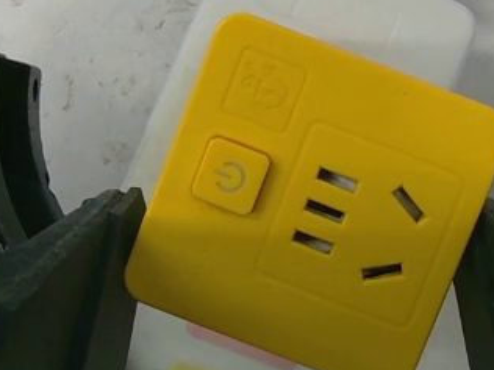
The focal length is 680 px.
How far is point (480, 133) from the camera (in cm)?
12.3
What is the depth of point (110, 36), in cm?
33.7
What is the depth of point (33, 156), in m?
0.212
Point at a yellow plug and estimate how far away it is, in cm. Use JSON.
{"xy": [332, 164], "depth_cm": 12.3}
